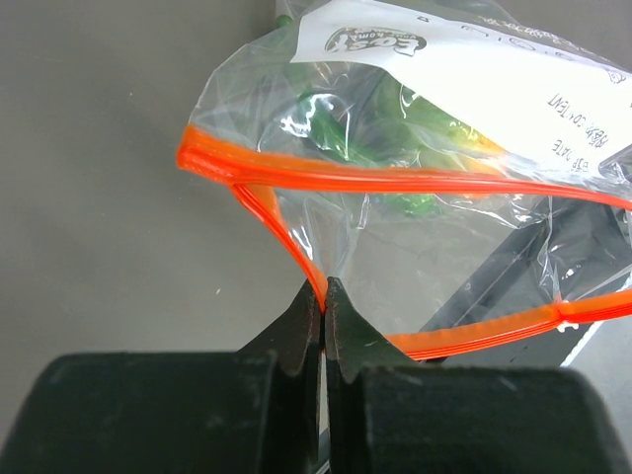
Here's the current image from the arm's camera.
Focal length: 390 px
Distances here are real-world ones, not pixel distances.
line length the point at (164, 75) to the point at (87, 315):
15.2 cm
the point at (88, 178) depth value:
22.2 cm
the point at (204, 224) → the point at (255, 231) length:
3.4 cm
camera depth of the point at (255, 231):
26.4 cm
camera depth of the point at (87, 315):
22.9 cm
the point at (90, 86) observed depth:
21.8 cm
